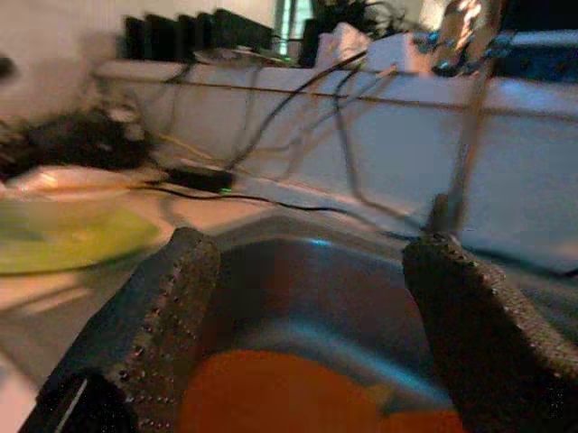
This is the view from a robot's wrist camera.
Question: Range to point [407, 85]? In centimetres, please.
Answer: 48.6 centimetres

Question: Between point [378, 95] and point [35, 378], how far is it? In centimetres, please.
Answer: 48.6 centimetres

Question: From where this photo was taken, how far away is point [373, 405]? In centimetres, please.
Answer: 44.8 centimetres

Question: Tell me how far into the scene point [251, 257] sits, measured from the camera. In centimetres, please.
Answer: 50.8 centimetres

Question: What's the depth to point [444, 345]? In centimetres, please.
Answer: 8.3 centimetres

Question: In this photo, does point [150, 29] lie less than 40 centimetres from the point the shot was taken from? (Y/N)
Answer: N

